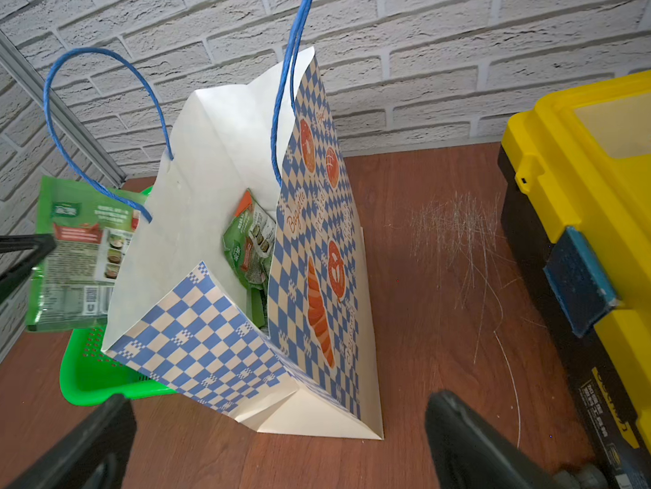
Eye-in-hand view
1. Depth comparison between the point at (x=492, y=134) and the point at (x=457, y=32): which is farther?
The point at (x=492, y=134).
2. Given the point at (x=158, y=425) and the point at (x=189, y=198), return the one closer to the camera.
The point at (x=189, y=198).
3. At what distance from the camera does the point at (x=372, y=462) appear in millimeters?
Roughly 339 mm.
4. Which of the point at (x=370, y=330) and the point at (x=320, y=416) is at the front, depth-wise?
The point at (x=320, y=416).
